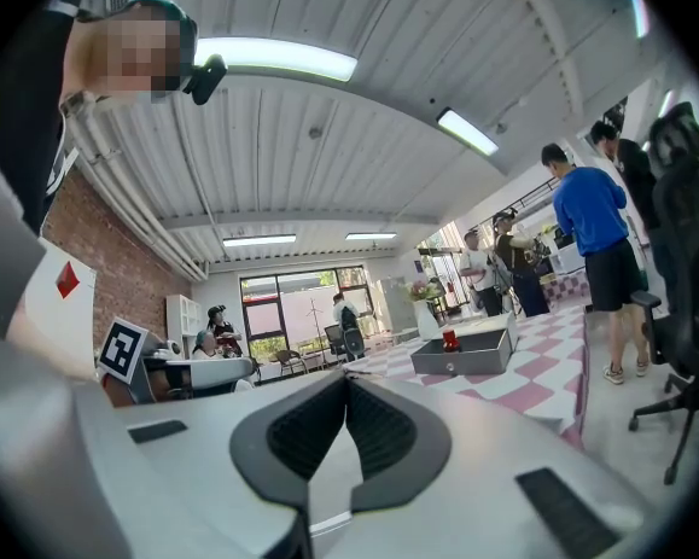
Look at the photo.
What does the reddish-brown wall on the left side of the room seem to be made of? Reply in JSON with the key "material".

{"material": "brick"}

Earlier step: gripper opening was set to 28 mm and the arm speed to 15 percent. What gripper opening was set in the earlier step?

The gripper opening was set to 28 mm.

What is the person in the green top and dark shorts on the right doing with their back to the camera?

The top is blue, not green; they're standing.

What's the range from the camera to the surface at (349,322)?

333 cm

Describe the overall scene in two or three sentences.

This is a wide, fisheye view of a bright indoor workspace, with a dark two-fingered gripper in the foreground. A table with a checked cloth holds a few items, and several people are standing or sitting around the room. Large windows are visible at the back, and long lights hang from the ceiling.

Which is the closer of the two, the surface at (228,205) or the surface at (360,114)?

The surface at (360,114)

Compare the depth of the box at (464,359) and the surface at (264,203). Which is farther?

The surface at (264,203)

